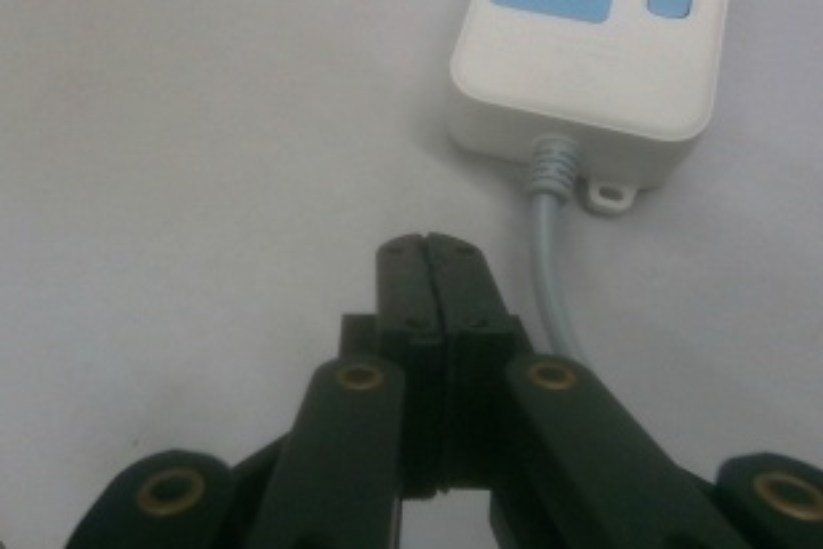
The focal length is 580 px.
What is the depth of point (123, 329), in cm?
16.8
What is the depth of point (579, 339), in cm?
15.6
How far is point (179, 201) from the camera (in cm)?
18.3
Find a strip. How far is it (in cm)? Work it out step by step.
Location: (587, 43)
Edge pixels: (459, 37), (717, 73)
Size in the image = sqrt((717 - 459)^2 + (73 - 37)^2) = 260 px
Physical size ≈ 6.9 cm
Depth = focal length * physical size / size in the image = 580 * 6.9 / 260 = 15.4 cm
